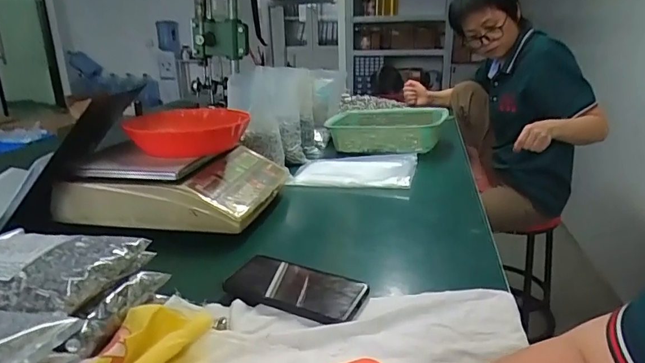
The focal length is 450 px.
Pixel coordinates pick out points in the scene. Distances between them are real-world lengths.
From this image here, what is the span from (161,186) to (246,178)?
0.159 m

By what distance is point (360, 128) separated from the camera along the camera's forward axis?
3.721 feet

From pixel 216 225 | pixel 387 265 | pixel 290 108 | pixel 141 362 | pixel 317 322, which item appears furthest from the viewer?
pixel 290 108

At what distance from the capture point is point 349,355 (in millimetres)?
428

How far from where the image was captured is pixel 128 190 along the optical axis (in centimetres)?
67.6

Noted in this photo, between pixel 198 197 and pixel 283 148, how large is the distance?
36.3 cm

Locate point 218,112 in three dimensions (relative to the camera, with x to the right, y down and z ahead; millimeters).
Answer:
(-192, -127, 839)

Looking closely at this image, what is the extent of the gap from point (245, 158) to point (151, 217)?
0.768 ft

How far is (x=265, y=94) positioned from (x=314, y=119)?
0.701ft

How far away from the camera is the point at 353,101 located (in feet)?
5.391

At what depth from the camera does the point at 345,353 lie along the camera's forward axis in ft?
1.413

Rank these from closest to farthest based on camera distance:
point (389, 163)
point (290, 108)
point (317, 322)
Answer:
point (317, 322) → point (389, 163) → point (290, 108)

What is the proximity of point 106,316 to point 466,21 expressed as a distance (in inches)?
53.87

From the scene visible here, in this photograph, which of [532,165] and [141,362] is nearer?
[141,362]

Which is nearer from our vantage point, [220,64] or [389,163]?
[389,163]

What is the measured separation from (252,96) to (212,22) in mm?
501

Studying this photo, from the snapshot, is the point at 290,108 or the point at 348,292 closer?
the point at 348,292

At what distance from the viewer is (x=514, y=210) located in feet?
4.481

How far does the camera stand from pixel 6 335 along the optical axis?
1.073 ft

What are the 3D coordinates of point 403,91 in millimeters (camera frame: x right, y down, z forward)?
(284, -316, 1588)

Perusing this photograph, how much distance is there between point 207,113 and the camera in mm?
832

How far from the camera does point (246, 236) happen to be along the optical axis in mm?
704

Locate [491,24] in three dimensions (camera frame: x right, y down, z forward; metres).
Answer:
(0.448, -0.416, 1.200)
